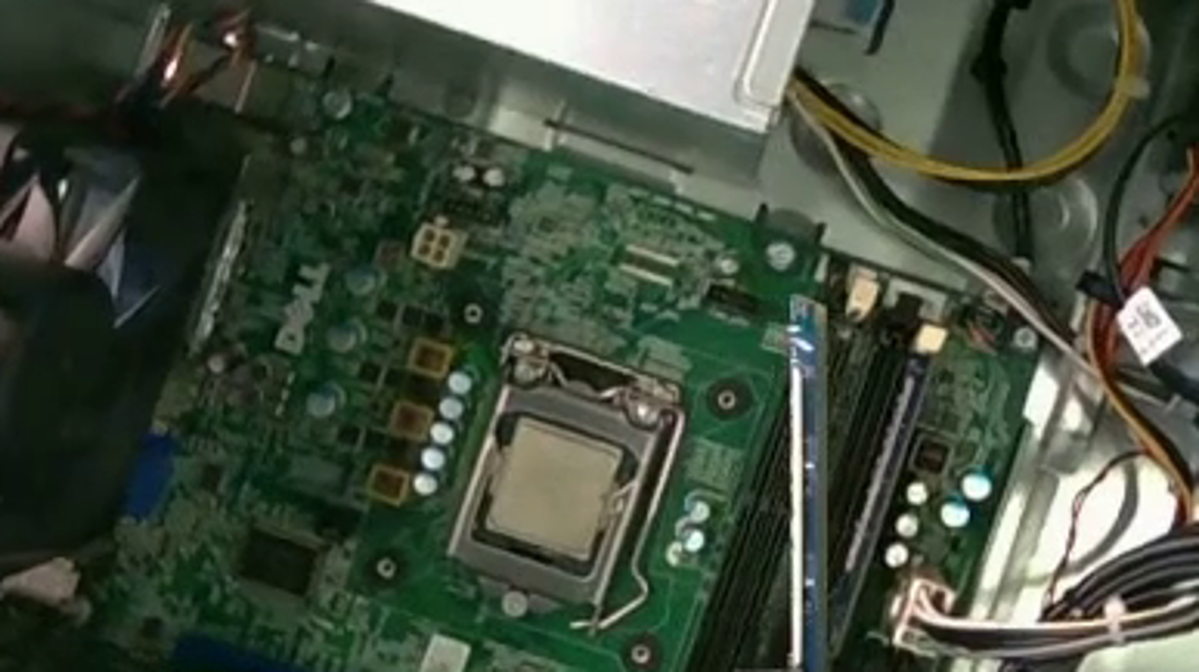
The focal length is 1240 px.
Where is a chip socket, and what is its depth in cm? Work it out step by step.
Location: (577, 447)
Edges: (530, 593), (603, 359)
Size in the image = √((603 − 530)² + (593 − 359)²) = 245 px
Real size ≈ 6.7 cm
Depth = focal length × real size / size in the image = 1240 × 6.7 / 245 = 33.9 cm
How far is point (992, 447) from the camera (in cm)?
34.3
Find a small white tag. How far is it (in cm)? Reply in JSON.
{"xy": [1150, 323], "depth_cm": 26.5}
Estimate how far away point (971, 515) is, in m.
0.342
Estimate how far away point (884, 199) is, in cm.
33.8
